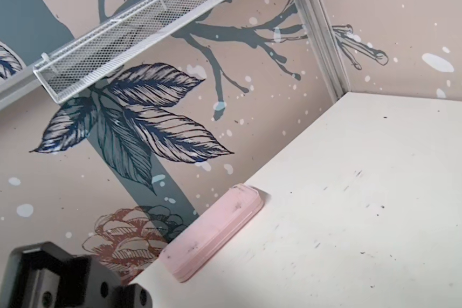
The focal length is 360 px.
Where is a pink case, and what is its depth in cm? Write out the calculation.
Pixel: (187, 254)
Opposite edges: (169, 270), (256, 189)
Size in pixels = sqrt((256 - 169)^2 + (270 - 189)^2) = 119 px
Real size: about 20.1 cm
Distance from the camera = focal length * real size / size in pixels = 360 * 20.1 / 119 = 60.8 cm
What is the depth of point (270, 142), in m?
0.873
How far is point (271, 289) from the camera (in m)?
0.514
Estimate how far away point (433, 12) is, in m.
0.634
